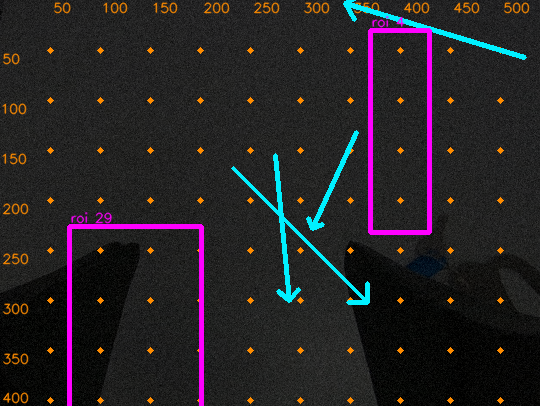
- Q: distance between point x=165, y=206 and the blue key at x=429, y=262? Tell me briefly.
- Roughly 26.3cm in a straight line.
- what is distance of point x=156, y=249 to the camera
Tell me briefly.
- Its depth is about 36.3cm.
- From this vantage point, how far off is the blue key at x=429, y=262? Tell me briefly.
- Maybe 36.1cm.
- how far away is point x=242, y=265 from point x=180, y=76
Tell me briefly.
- Somewhere around 23.6cm.
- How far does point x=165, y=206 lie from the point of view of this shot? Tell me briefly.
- Maybe 37.8cm.
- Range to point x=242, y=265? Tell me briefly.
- Around 35.8cm.
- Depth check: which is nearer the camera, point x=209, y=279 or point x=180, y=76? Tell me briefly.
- Point x=209, y=279 is nearer the lens.
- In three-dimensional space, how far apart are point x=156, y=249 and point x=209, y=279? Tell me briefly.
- I get 6.1cm.
